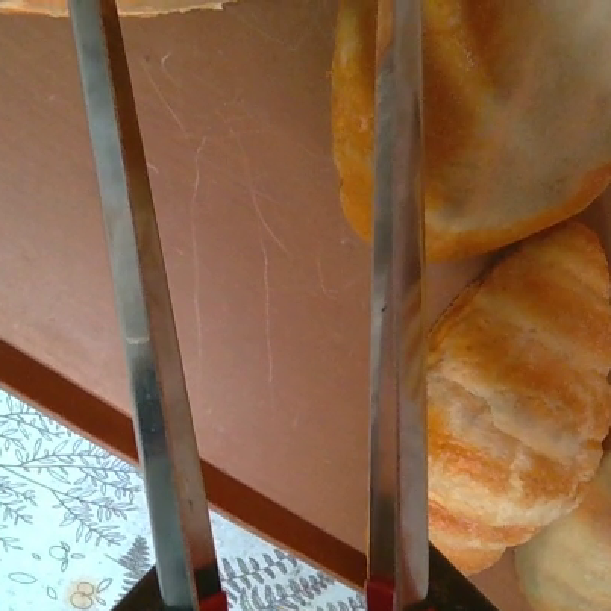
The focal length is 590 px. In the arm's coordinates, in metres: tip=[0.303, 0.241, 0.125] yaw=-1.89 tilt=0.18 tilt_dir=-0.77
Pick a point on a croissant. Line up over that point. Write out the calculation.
Croissant: at (519, 364)
Spot straight below the gripper: (268, 366)
Offset right in the picture ≈ 0.070 m
Offset up in the picture ≈ 0.008 m
Picture right, in the arm's axes = (cos(yaw), sin(yaw)) = (cos(-1.89), sin(-1.89)) = (-0.314, -0.949)
Picture up, in the arm's axes = (-sin(yaw), cos(yaw)) = (0.949, -0.314)
Move = offset right × picture right + offset up × picture up = 0.070 × (-0.314, -0.949) + 0.008 × (0.949, -0.314) = (-0.014, -0.069) m
Goal = tip + move = (0.303, 0.241) + (-0.014, -0.069) = (0.289, 0.172) m
Length of the move = √((-0.014)² + (-0.069)²) = 0.070 m
Lined up to begin with (within 0.02 m)? 0.070 ≥ 0.02, so no
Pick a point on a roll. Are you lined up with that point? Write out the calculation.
Roll: at (526, 91)
Spot straight below the gripper: (268, 366)
Offset right in the picture ≈ 0.056 m
Offset up in the picture ≈ 0.078 m
Picture right, in the arm's axes = (cos(yaw), sin(yaw)) = (cos(-1.89), sin(-1.89)) = (-0.314, -0.949)
Picture up, in the arm's axes = (-sin(yaw), cos(yaw)) = (0.949, -0.314)
Move = offset right × picture right + offset up × picture up = 0.056 × (-0.314, -0.949) + 0.078 × (0.949, -0.314) = (0.056, -0.078) m
Goal = tip + move = (0.303, 0.241) + (0.056, -0.078) = (0.359, 0.163) m
Length of the move = √(0.056² + (-0.078)²) = 0.096 m
Lined up (within 0.02 m)? 0.096 ≥ 0.02, so no
